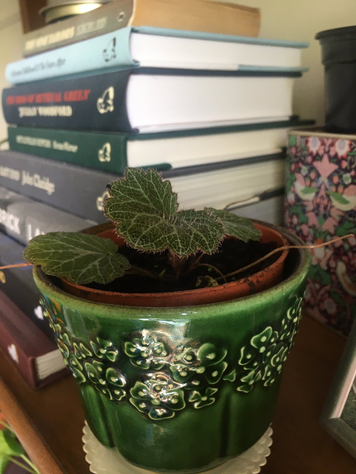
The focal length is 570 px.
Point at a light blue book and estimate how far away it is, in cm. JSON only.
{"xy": [159, 55], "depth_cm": 33.4}
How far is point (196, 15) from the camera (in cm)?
36.2
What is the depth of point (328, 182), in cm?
36.7
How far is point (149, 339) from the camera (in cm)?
22.6
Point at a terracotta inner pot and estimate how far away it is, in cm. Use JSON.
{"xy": [188, 294], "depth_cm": 23.2}
